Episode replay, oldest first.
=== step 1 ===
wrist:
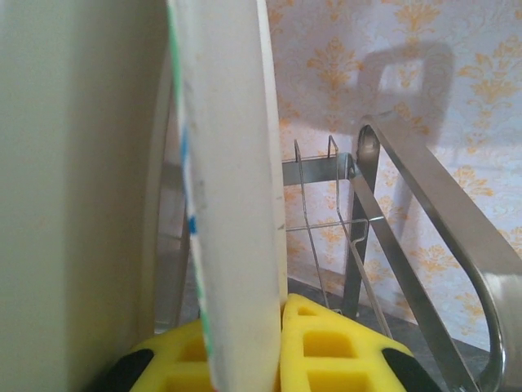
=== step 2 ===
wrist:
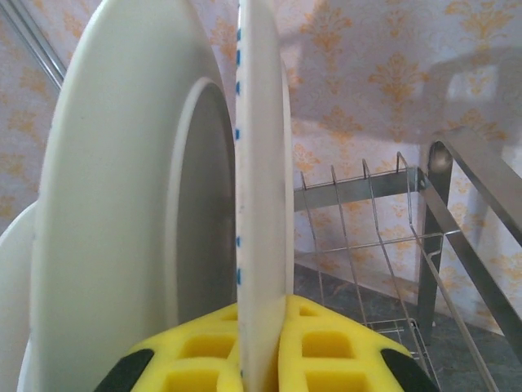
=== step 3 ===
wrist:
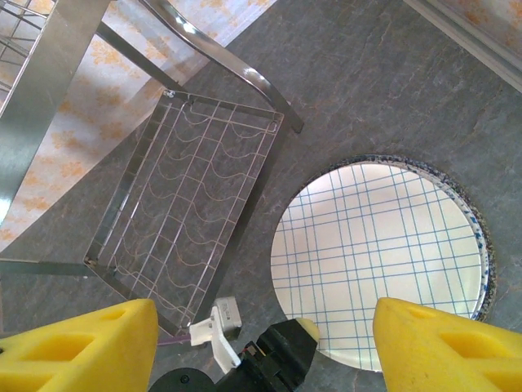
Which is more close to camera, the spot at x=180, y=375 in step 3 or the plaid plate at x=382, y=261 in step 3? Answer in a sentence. The closer one is the spot at x=180, y=375 in step 3.
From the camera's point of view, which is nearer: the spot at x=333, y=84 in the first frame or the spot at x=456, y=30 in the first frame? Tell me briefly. Closer: the spot at x=456, y=30 in the first frame
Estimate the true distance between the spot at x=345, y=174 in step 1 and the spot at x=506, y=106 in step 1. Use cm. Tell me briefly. ~14.8 centimetres
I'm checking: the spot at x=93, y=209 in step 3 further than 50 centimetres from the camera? yes
